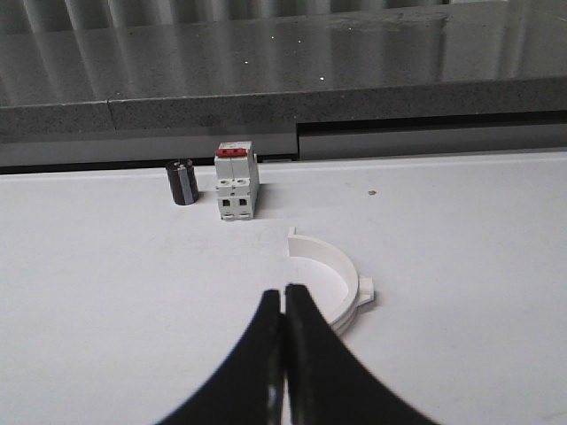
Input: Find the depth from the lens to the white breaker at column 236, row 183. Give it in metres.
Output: 0.450 m.
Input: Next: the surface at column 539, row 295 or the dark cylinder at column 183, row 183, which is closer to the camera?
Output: The surface at column 539, row 295.
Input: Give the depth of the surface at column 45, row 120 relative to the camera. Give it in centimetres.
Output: 55.7 cm.
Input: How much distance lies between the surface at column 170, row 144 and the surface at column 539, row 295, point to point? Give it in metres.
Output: 0.448 m.
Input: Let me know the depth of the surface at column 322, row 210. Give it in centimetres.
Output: 47.4 cm.
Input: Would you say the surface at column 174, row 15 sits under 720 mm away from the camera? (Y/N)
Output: N.
